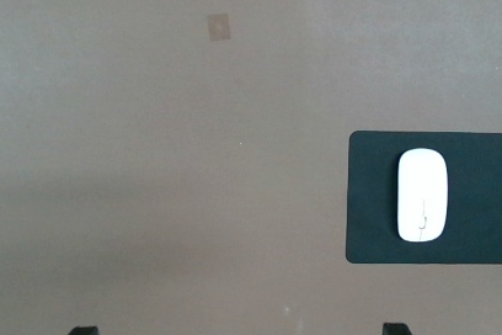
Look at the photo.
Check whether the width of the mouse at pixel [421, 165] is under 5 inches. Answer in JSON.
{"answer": true}

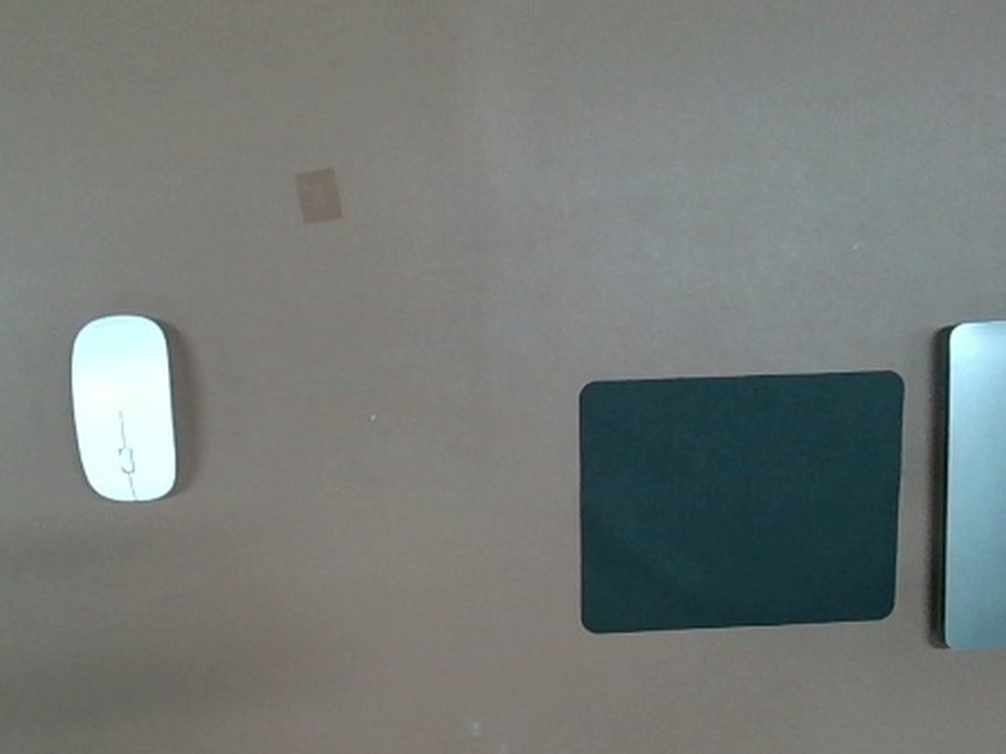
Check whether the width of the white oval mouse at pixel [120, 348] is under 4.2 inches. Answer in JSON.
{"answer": true}

